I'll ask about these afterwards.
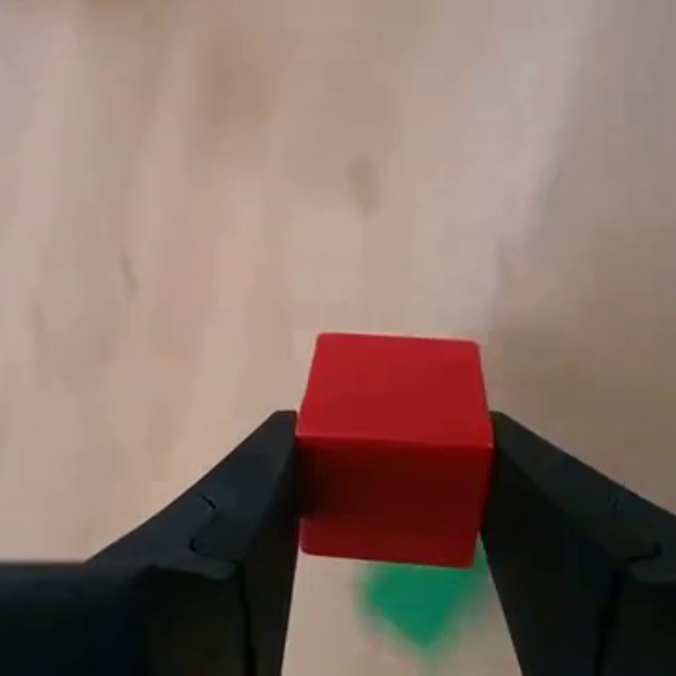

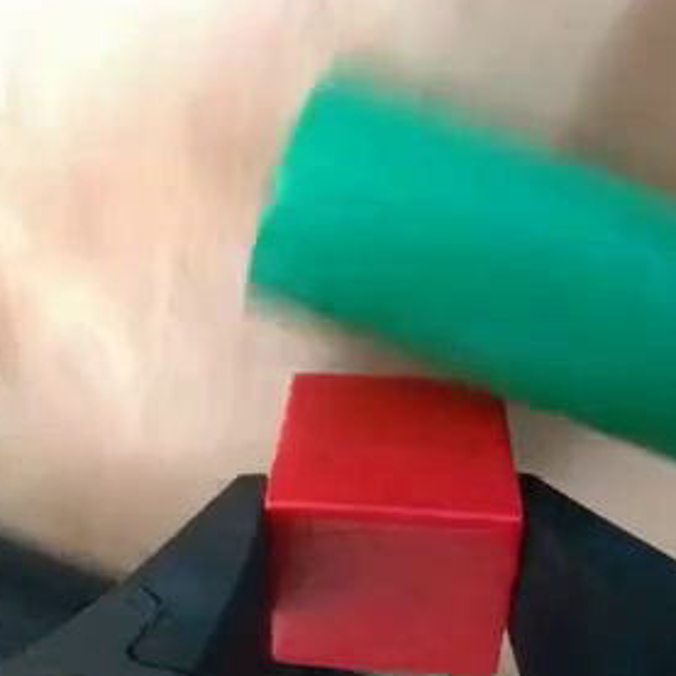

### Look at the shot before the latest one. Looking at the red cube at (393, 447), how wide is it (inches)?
1.1

